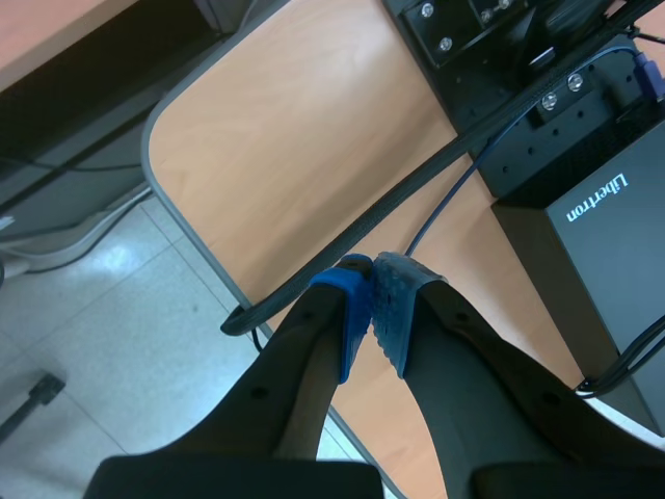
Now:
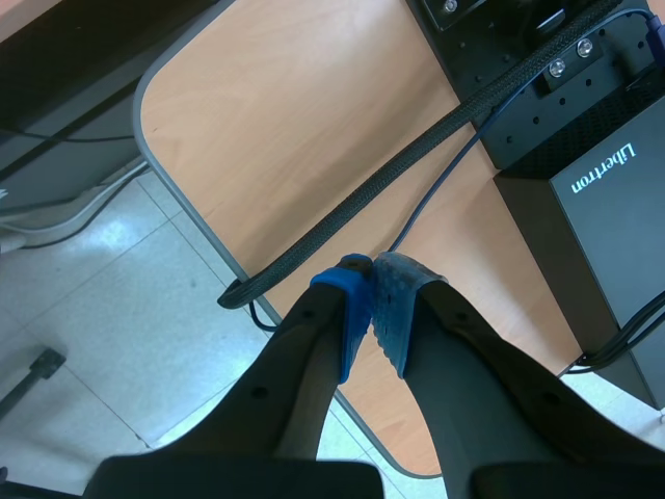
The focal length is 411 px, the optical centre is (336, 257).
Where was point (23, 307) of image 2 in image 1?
[24, 331]
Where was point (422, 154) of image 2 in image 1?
[421, 184]
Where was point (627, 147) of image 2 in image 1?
[619, 177]
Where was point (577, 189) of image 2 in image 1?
[572, 218]
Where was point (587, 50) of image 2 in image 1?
[578, 84]
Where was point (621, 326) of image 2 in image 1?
[621, 352]
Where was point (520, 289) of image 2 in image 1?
[519, 315]
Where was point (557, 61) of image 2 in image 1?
[549, 95]
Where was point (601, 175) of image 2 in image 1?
[595, 204]
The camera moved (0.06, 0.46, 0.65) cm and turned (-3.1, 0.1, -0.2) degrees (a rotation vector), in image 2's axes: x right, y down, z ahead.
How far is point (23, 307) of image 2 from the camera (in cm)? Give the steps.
Same point in image 1: (24, 331)
Lens distortion: small
Corrected for the turn = (24, 331) rotated by (3.1, -0.1, 0.2) degrees = (25, 307)
Disparity in x = 25 - 23 = 2 px, too small to triangulate
Depth by eye ≈ 103.8 cm
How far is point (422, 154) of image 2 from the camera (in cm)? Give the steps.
Same point in image 1: (421, 184)
Lens distortion: small
Corrected for the turn = (421, 184) rotated by (3.1, -0.1, 0.2) degrees = (421, 161)
Disparity in y = 161 - 154 = 7 px, too small to triangulate
Depth by eye ≈ 32.7 cm
